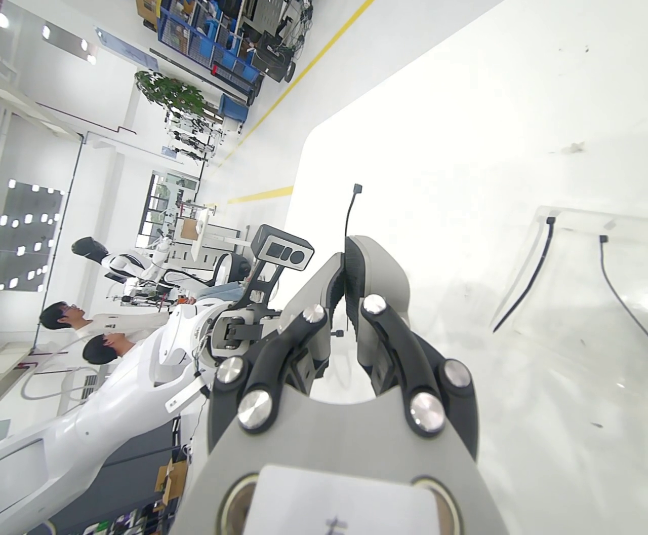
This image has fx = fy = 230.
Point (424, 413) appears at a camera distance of 2.2 inches.
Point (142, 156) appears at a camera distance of 211.0 inches.
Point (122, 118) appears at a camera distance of 194.4 inches.
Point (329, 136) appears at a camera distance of 19.4 inches.
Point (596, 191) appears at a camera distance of 6.1 inches.
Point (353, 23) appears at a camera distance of 79.8 inches.
